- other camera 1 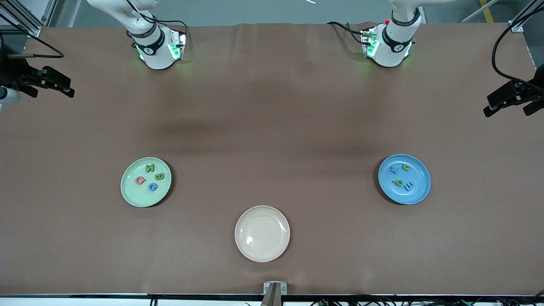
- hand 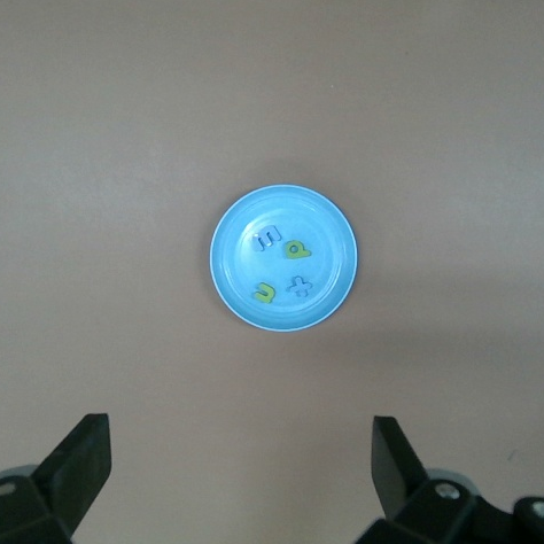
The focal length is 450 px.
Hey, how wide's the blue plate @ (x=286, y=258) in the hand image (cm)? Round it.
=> 20cm.
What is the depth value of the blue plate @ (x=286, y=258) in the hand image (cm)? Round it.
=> 62cm.
